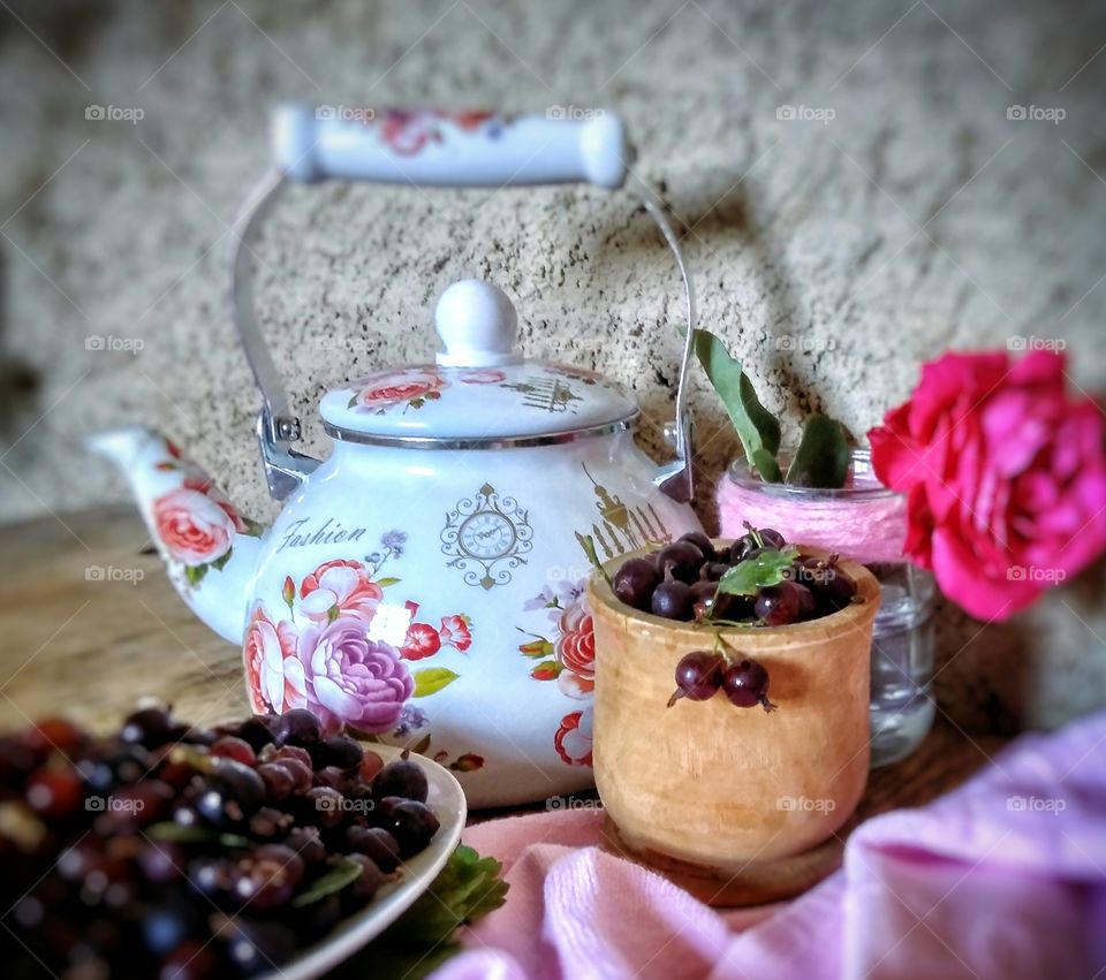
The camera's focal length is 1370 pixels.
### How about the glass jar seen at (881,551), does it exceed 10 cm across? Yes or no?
No

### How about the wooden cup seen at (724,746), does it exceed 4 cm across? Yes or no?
Yes

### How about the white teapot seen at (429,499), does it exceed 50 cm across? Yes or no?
No

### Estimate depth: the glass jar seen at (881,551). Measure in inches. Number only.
16.9

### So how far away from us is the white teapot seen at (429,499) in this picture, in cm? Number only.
43.6

